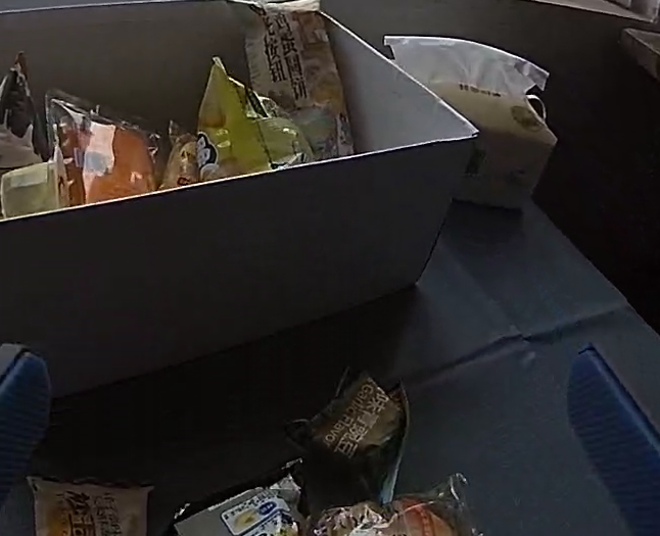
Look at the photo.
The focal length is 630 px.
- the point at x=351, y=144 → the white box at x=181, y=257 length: 7.4 inches
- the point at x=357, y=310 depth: 15.5 inches
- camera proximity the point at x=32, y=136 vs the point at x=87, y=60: the point at x=32, y=136
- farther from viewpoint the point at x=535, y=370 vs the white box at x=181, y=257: the point at x=535, y=370
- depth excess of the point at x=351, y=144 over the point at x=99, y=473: 6.0 inches
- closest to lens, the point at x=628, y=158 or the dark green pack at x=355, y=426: the dark green pack at x=355, y=426
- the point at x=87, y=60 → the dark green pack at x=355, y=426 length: 11.3 inches
